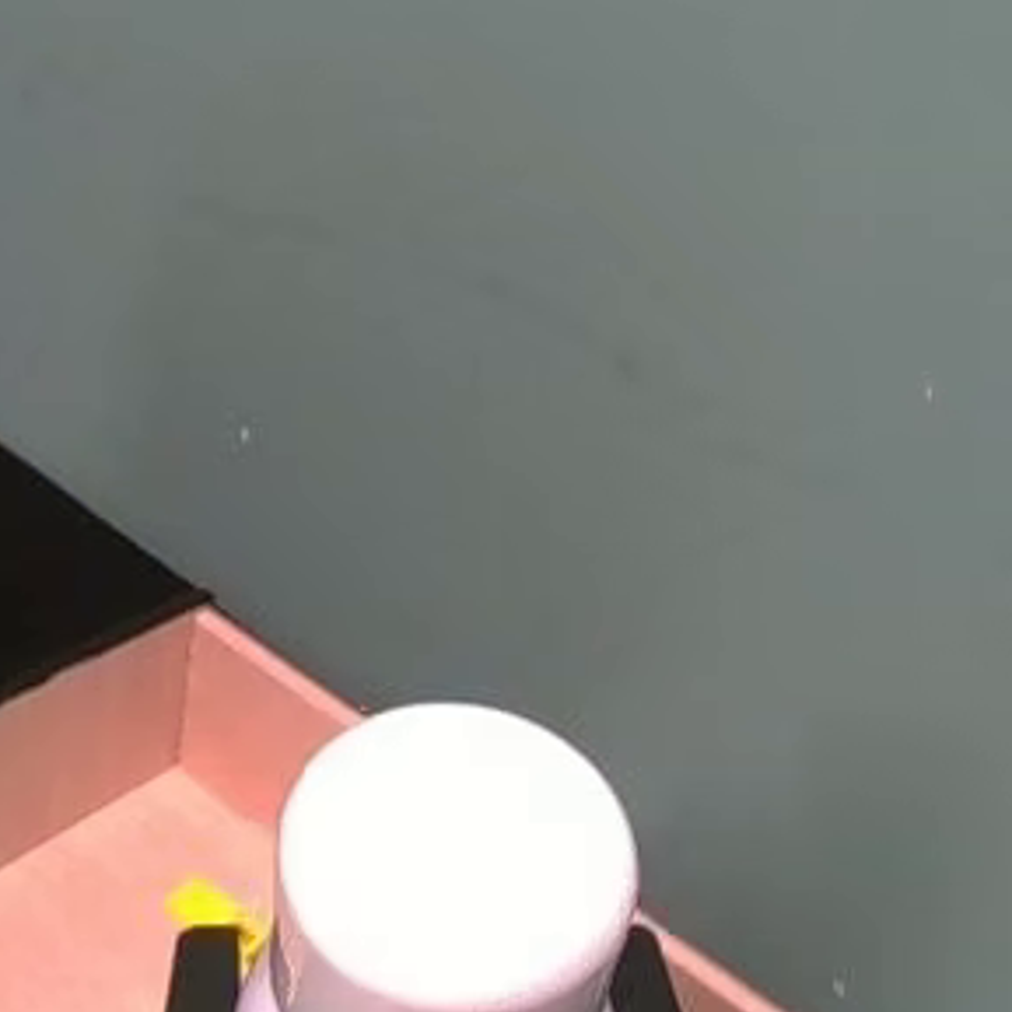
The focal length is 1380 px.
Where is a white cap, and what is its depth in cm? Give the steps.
Position in the image: (456, 877)
Edges: (278, 901), (624, 928)
Size in pixels = sqrt((624 - 278)**2 + (928 - 901)**2) = 347 px
True size ~ 3.2 cm
Distance from the camera = focal length * true size / size in pixels = 1380 * 3.2 / 347 = 12.7 cm
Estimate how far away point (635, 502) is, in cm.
43.5
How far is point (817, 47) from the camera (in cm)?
34.9
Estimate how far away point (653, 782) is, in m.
0.469
